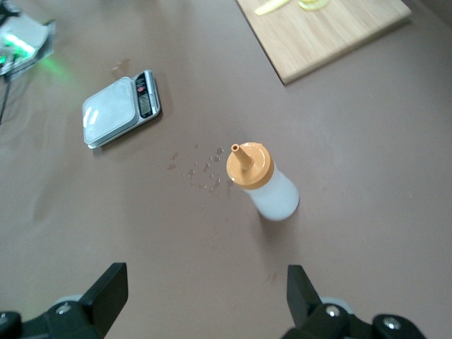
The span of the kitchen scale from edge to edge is 20.3 centimeters.
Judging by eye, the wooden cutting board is 50.8 centimeters from the camera.
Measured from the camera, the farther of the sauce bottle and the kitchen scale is the kitchen scale.
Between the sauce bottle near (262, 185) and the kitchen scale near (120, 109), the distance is 45.0 centimeters.
